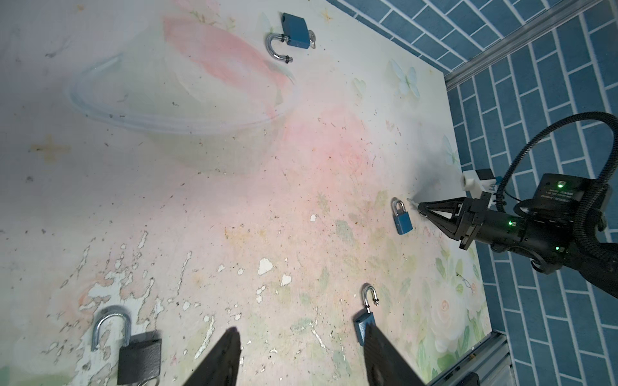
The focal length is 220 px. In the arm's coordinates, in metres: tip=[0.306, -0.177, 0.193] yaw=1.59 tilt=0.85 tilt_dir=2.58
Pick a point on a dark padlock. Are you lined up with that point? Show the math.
Dark padlock: at (140, 354)
Going straight down, the gripper lands at: (212, 291)
Error right in the picture ≈ -0.061 m
Error up in the picture ≈ -0.047 m
Picture right, in the arm's axes = (cos(yaw), sin(yaw)) = (cos(1.59), sin(1.59)) = (-0.019, 1.000)
Picture up, in the arm's axes = (-sin(yaw), cos(yaw)) = (-1.000, -0.019)
Move = error right · picture right + error up · picture up = -0.061 · (-0.019, 1.000) + (-0.047) · (-1.000, -0.019) = (0.048, -0.060) m
New position = tip + move = (0.306, -0.177) + (0.048, -0.060) = (0.354, -0.237) m
Length of the move = √(0.048² + (-0.060)²) = 0.077 m
Lined up (within 0.02 m)? 0.077 ≥ 0.02, so no
